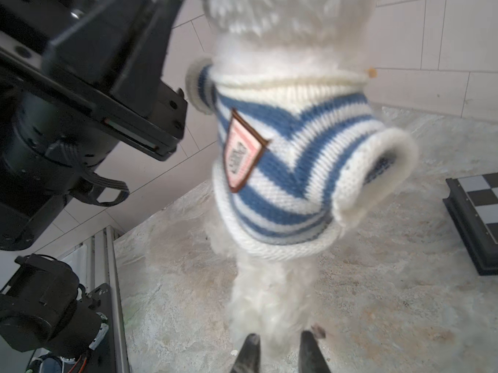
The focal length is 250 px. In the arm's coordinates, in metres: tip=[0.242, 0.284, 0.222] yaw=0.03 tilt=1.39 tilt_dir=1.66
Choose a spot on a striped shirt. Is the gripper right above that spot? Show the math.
Striped shirt: at (278, 167)
Spot straight below the gripper: below the picture
Gap right in the picture ≈ 0.016 m
Gap up in the picture ≈ 0.048 m
Picture right, in the arm's axes = (cos(yaw), sin(yaw)) = (cos(0.03), sin(0.03)) = (1.000, 0.030)
Picture up, in the arm's axes = (-sin(yaw), cos(yaw)) = (-0.030, 1.000)
Move = gap right × picture right + gap up × picture up = 0.016 × (1.000, 0.030) + 0.048 × (-0.030, 1.000) = (0.015, 0.048) m
Goal = tip + move = (0.242, 0.284) + (0.015, 0.048) = (0.257, 0.332) m
Length of the move = √(0.015² + 0.048²) = 0.050 m
Lined up (within 0.02 m)? 0.050 ≥ 0.02, so no
